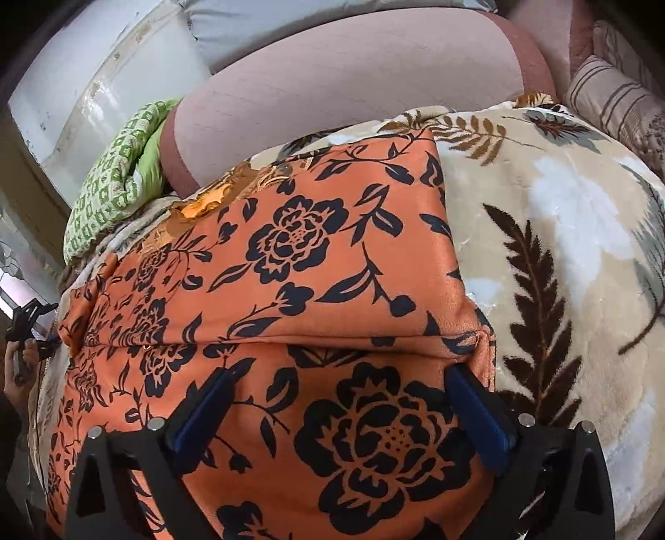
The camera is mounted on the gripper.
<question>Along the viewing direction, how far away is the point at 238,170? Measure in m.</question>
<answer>0.31m.</answer>
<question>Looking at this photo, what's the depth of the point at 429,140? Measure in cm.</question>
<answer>Roughly 17cm from the viewpoint.</answer>
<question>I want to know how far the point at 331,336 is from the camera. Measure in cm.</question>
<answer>About 11cm from the camera.</answer>
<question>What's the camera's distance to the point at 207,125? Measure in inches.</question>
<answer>Around 13in.</answer>
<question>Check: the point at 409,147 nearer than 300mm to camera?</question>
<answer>Yes.</answer>
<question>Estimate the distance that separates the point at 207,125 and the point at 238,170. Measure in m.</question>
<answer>0.15m or so.</answer>
